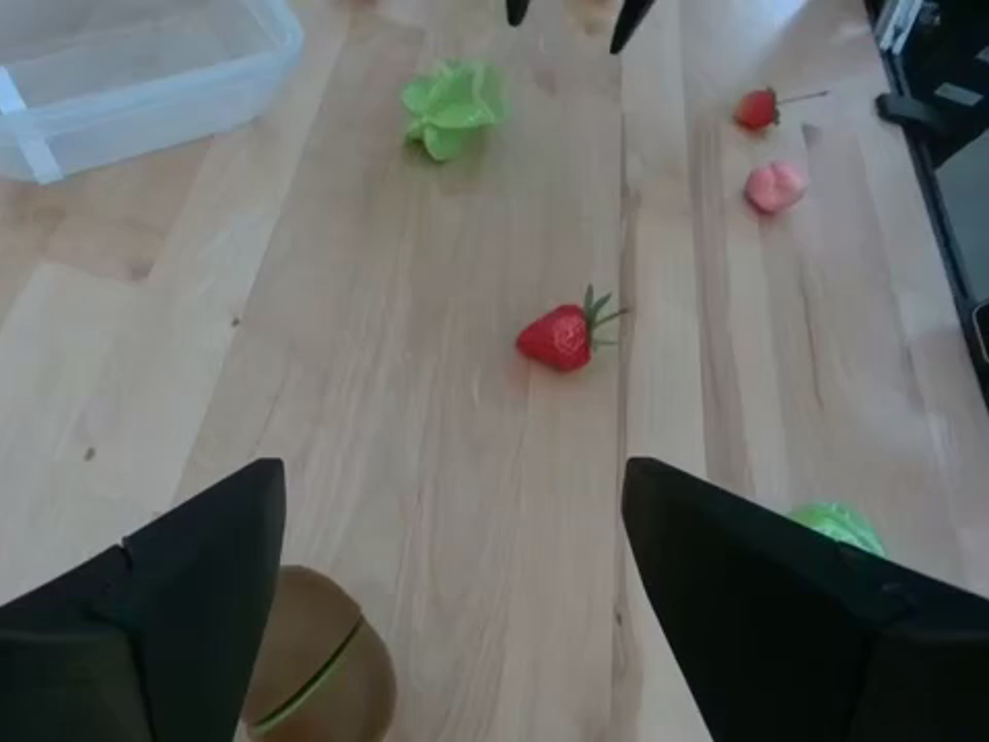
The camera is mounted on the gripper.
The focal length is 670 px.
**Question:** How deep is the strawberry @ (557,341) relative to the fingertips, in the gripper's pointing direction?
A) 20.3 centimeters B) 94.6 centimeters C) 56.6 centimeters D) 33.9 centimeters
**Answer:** A

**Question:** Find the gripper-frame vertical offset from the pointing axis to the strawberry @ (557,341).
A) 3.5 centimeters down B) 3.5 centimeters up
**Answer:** A

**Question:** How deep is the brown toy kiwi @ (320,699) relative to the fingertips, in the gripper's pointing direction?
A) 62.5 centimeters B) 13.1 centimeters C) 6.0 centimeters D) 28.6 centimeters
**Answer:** C

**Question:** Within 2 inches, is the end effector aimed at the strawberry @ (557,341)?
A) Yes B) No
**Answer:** B

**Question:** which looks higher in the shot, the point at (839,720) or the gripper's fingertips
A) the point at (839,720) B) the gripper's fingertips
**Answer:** B

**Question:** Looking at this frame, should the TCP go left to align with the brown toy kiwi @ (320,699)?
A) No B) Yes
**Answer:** B

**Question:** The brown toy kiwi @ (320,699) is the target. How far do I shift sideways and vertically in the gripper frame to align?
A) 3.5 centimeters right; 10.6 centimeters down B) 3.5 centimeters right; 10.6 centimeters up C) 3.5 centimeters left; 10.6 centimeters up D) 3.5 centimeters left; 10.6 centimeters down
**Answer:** D

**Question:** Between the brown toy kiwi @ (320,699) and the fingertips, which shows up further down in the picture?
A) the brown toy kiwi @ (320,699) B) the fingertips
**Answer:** A

